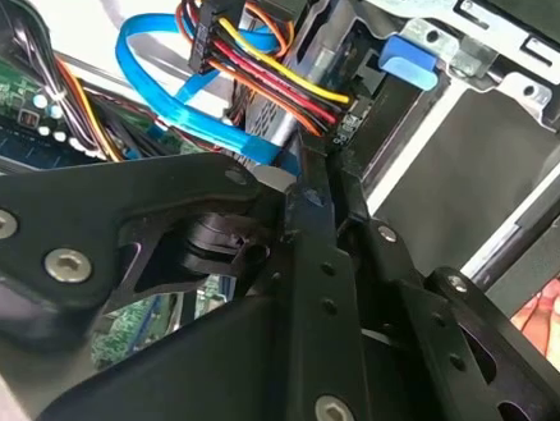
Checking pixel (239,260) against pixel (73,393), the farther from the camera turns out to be pixel (239,260).
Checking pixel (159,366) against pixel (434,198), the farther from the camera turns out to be pixel (434,198).
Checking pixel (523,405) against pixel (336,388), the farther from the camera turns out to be pixel (523,405).
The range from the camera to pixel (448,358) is 8.6 centimeters.
